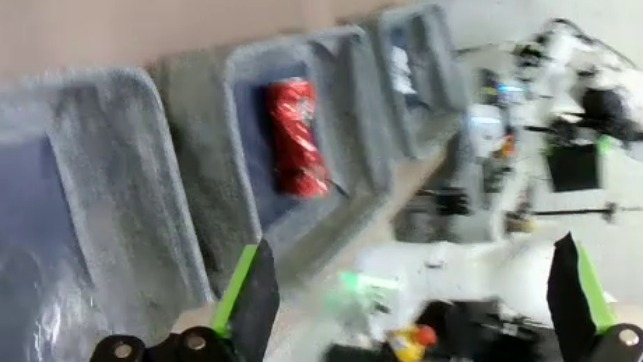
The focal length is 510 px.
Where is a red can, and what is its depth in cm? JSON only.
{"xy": [301, 168], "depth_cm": 51.8}
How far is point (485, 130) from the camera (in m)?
2.018
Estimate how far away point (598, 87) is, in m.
0.789
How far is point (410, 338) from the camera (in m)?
1.026
